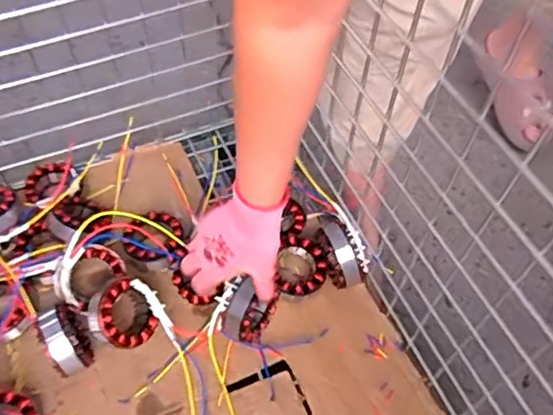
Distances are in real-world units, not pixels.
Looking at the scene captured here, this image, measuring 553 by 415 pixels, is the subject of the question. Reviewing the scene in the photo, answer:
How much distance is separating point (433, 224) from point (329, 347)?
26.1cm

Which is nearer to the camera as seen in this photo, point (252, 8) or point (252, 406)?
point (252, 8)

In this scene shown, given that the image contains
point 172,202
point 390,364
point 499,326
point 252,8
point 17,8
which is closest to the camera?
point 252,8

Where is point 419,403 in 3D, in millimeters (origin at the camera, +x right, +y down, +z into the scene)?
(169, 234, 709)

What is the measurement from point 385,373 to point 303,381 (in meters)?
0.102

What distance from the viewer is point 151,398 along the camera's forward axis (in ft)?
2.277

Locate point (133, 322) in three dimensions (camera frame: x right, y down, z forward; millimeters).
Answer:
(-188, 151, 745)

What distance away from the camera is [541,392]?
0.509 metres

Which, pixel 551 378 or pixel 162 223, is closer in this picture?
pixel 551 378

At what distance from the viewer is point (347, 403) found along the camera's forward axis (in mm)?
714

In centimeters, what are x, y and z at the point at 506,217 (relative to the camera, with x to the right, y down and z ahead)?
(18.1, 0.8, 47.3)

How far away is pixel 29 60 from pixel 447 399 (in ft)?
2.120

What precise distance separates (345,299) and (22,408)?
423mm

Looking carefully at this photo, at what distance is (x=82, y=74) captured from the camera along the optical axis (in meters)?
0.752

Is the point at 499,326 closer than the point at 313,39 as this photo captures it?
No

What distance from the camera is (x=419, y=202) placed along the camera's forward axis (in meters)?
0.583

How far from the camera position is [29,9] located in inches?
25.54

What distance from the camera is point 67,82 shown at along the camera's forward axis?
0.748 metres

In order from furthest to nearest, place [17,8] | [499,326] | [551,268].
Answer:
[17,8] → [499,326] → [551,268]

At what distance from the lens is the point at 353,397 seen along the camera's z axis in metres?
0.719

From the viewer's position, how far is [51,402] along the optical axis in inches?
27.06

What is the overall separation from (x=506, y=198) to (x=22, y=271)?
0.578m

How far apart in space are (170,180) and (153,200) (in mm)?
45
